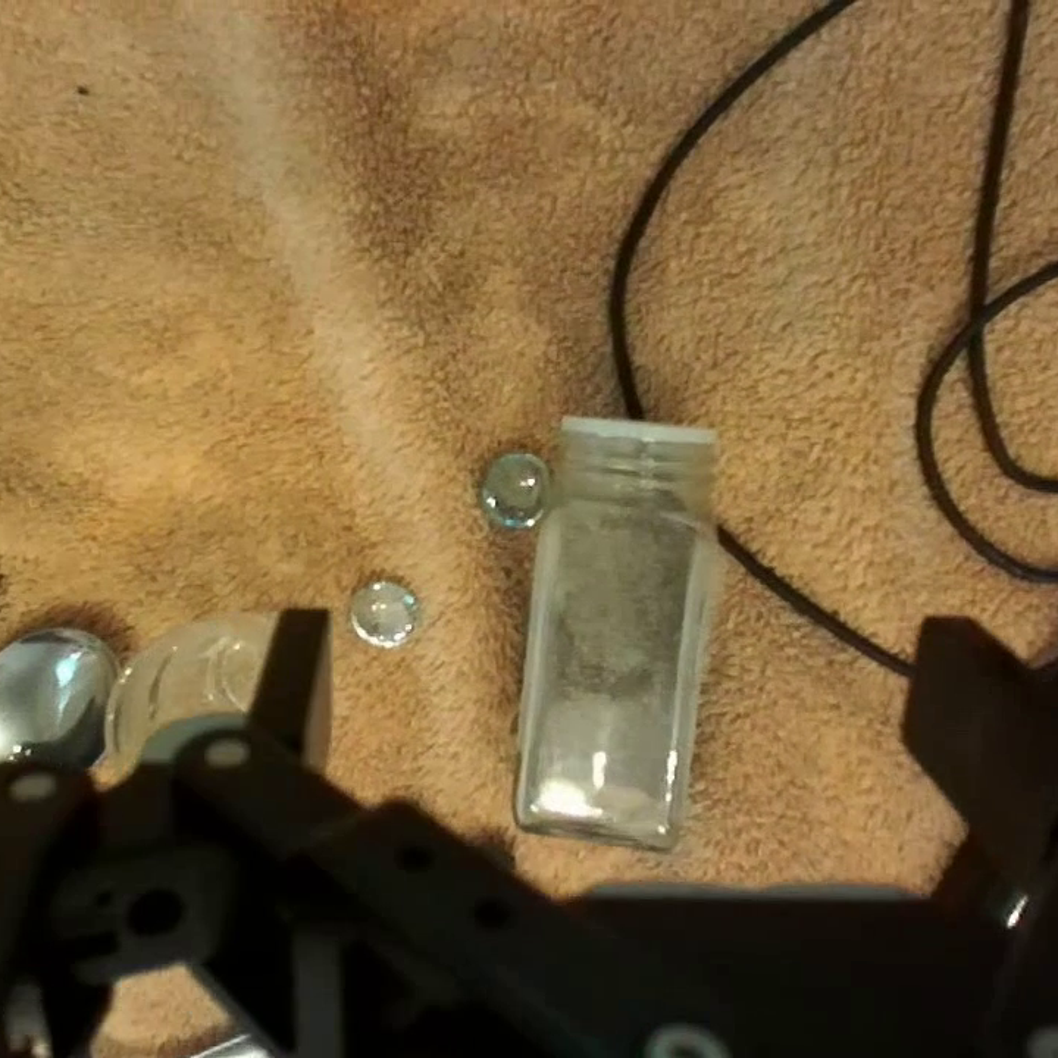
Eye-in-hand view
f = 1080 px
<question>I'm trying to figure out if the jar seen at 622,600 or the spoon seen at 41,688 is closer to the camera. Which?
1) the spoon 2) the jar</question>
<answer>2)</answer>
<question>Grasp planning: width of the jar seen at 622,600?
1) 0.011m 2) 0.043m 3) 0.005m 4) 0.022m</question>
<answer>2)</answer>
<question>Please estimate the real-world length of the jar seen at 622,600, taking its longest visible dimension.
1) 0.106m 2) 0.072m</question>
<answer>1)</answer>
